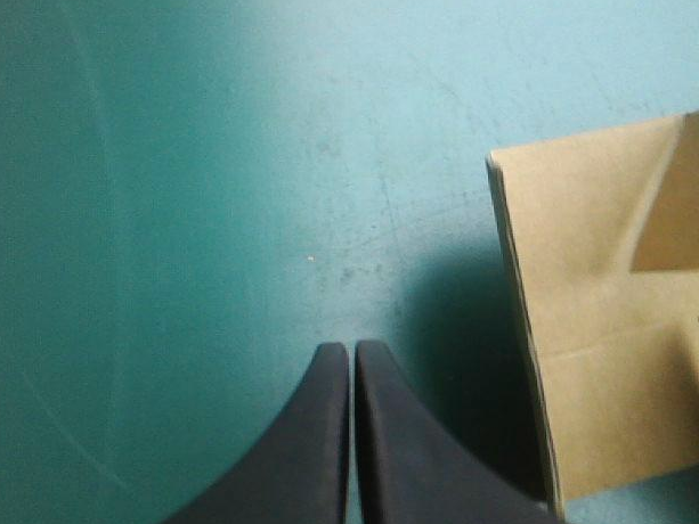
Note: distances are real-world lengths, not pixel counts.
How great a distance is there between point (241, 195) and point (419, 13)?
170 millimetres

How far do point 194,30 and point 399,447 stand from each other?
1.103ft

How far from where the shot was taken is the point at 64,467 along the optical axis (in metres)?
0.277

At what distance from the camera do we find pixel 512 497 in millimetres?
67

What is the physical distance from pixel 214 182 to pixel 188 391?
0.379 feet

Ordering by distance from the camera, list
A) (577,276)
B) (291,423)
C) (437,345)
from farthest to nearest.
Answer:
(437,345) > (577,276) > (291,423)

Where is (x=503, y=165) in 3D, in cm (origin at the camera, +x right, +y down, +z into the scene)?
(5.8, -3.7, 21.2)

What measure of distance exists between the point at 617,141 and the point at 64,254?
0.274 meters

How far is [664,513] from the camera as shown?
0.953ft

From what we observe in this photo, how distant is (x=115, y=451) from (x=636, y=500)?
25.9 centimetres

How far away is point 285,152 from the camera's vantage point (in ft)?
1.084

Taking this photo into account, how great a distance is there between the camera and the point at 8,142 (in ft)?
1.051

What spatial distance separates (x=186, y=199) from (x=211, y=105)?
0.062 metres

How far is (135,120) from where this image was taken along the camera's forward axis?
0.329 m

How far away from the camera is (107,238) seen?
30.9 cm

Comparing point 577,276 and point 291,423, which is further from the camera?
point 577,276

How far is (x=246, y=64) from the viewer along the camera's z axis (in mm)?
344

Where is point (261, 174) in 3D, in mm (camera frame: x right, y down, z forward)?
(-51, -51, 325)

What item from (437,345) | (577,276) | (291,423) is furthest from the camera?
(437,345)

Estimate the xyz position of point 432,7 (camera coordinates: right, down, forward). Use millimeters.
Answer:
(55, -168, 366)

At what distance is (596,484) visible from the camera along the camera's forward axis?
0.730 feet

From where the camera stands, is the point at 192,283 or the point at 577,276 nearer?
the point at 577,276
